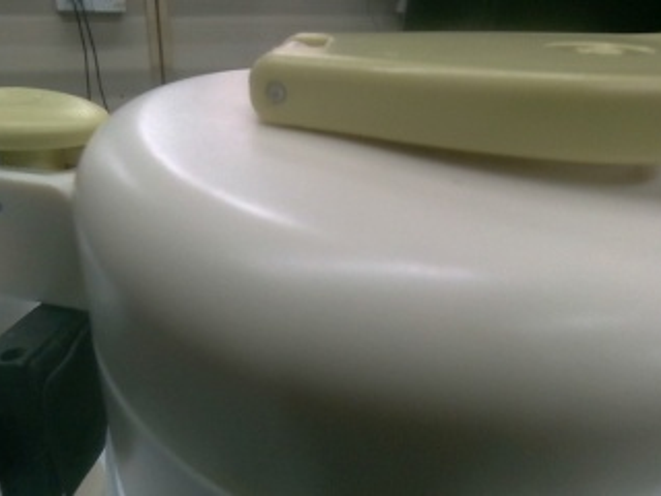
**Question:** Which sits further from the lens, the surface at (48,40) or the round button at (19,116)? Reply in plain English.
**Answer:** I'd go with the surface at (48,40).

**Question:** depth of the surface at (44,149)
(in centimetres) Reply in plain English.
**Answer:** 7 cm.

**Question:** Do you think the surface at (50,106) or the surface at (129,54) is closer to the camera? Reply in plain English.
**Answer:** Going with the surface at (50,106).

